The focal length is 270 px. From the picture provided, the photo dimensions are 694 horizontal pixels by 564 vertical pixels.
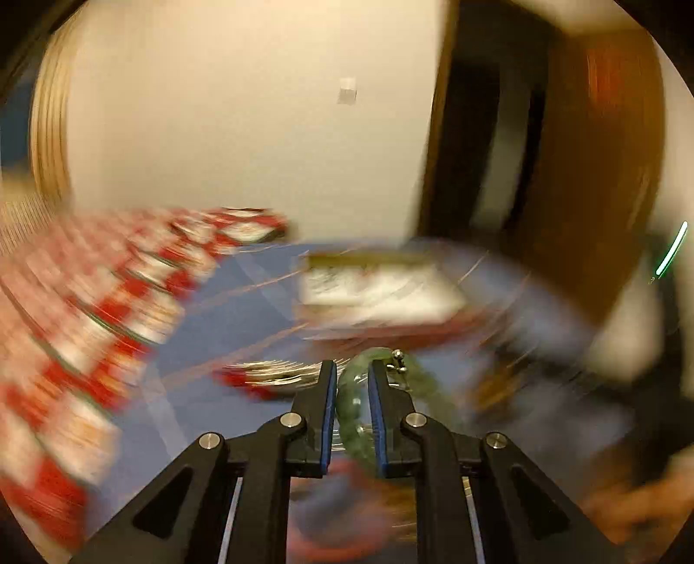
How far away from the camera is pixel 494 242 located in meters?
2.387

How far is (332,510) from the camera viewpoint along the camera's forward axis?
134 millimetres

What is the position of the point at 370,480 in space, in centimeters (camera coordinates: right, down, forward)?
(1.4, 12.5, 15.3)

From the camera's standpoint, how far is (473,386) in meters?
0.222

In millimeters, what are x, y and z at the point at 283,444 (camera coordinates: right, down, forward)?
(-19, 41, 67)

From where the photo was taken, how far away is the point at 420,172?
50.44 inches

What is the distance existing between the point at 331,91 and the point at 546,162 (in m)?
1.337

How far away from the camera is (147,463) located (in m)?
0.125

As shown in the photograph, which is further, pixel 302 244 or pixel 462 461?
pixel 302 244

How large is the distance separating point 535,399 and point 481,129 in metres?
3.132

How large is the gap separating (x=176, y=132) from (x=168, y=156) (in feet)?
0.574

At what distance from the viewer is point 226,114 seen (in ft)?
3.674

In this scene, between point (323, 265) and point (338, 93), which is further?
point (338, 93)

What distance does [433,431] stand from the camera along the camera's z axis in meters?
0.070

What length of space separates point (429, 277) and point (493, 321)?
0.131 meters

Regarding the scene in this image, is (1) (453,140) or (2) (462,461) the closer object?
(2) (462,461)

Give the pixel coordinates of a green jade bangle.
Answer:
(354, 408)

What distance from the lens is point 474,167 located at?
2.536 meters
